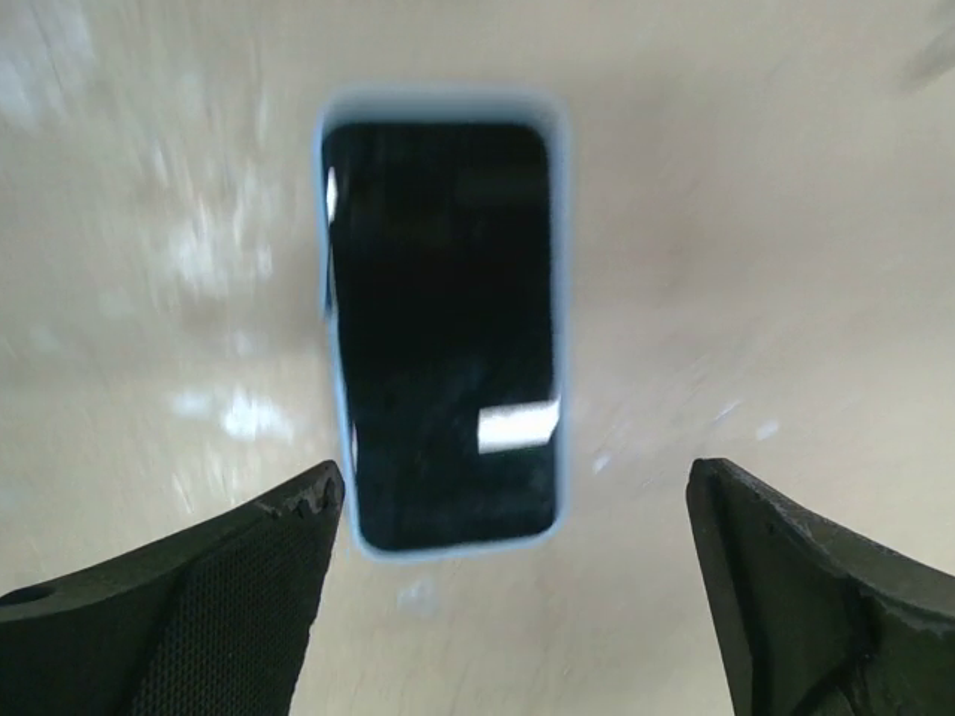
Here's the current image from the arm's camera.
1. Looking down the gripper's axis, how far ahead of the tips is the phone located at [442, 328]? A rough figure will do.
63 mm.
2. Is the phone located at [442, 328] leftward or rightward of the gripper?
Left.
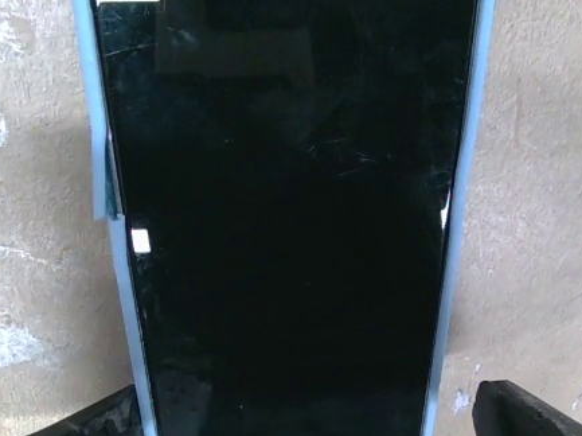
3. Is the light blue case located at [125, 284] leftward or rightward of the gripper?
Left.
